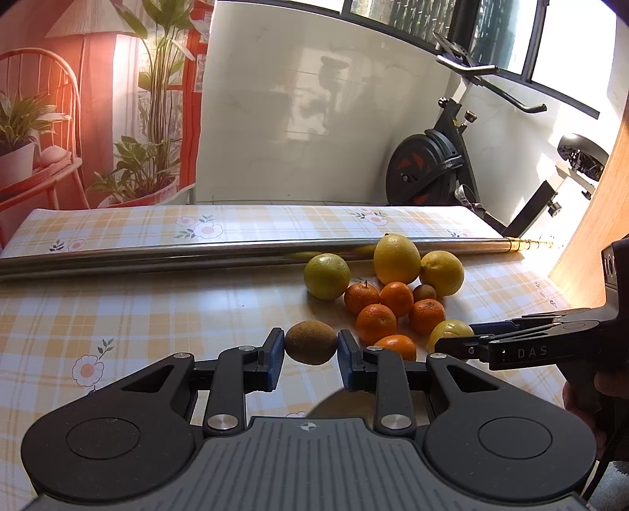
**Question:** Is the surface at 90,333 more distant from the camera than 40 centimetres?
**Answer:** No

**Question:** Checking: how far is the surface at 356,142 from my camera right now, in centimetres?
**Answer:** 145.4 centimetres

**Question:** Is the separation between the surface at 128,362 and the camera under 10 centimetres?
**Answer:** No

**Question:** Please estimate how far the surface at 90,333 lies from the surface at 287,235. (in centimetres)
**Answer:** 31.4 centimetres

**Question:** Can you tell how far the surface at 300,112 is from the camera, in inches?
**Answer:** 49.9 inches

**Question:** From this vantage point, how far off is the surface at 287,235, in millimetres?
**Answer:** 456 millimetres

